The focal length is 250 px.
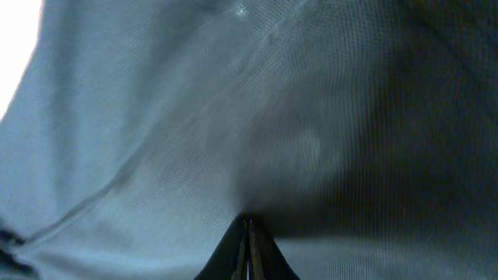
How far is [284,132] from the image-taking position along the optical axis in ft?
0.302

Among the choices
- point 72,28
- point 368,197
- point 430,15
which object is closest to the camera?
point 430,15

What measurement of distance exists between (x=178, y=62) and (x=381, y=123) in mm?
77

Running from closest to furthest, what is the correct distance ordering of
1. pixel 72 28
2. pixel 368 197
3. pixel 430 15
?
pixel 430 15
pixel 368 197
pixel 72 28

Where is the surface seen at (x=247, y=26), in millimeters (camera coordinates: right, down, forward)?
(0, -37, 84)

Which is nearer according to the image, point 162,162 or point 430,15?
point 430,15

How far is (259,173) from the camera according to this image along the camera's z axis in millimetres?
103

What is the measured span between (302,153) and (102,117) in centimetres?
10.3

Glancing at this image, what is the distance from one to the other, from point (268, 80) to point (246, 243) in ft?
0.180

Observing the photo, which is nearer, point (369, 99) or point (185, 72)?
point (369, 99)

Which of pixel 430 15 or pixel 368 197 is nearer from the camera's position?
pixel 430 15

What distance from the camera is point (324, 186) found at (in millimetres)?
92

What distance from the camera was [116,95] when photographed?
120mm

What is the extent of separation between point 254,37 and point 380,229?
0.081 metres

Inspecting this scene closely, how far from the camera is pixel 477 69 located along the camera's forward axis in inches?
2.47

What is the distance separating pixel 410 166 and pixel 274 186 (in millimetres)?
48

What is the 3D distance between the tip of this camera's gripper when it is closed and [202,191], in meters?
0.033

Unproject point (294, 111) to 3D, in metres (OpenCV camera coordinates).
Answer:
(0.016, -0.010, 0.087)

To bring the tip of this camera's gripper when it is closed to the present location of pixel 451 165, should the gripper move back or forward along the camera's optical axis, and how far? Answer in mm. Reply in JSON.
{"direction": "back", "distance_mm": 22}

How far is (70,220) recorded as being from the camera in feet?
0.612

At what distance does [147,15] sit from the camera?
0.092m

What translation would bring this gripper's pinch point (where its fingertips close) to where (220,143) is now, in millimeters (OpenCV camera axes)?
(-11, -33, 11)

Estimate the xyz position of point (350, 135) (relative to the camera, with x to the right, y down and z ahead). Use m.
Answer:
(0.033, -0.001, 0.081)

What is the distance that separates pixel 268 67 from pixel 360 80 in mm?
29

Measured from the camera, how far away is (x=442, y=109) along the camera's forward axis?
6.9cm

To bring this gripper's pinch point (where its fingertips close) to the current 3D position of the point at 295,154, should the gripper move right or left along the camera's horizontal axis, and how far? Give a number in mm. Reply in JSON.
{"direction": "right", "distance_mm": 18}

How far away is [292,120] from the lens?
8.9 centimetres
